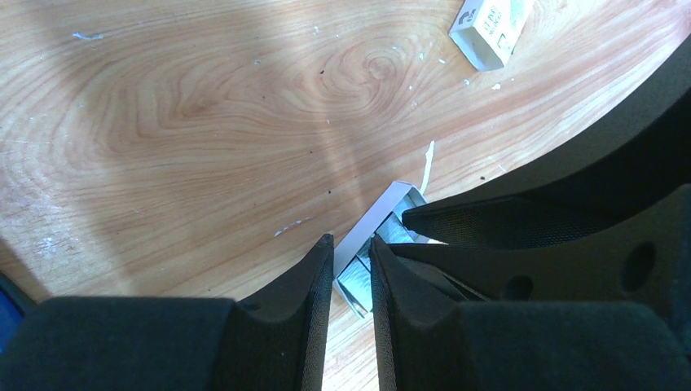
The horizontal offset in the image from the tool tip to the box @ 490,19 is 6.5 cm right.
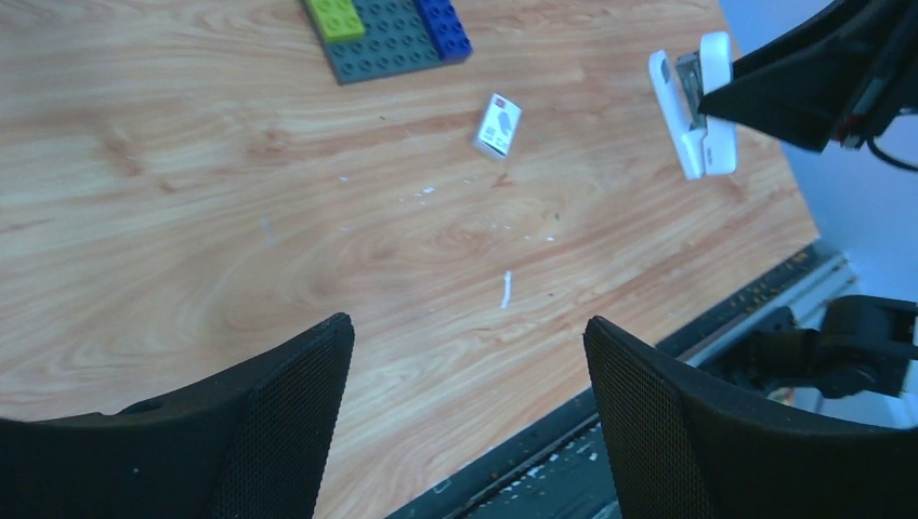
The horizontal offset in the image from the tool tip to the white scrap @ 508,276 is 3.3 cm right.
